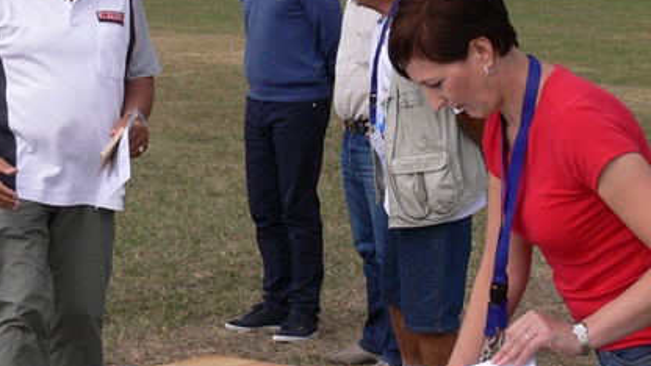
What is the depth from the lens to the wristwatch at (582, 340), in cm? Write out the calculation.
Edges: (577, 322), (589, 352)
Actual size across the line of sight ≈ 5.2 cm
Size in the image = √((589 − 577)² + (352 − 322)²) = 32 px
Focal length ≈ 2110 px
Depth = focal length × actual size ÷ size in the image = 2110 × 5.2 ÷ 32 = 342.9 cm
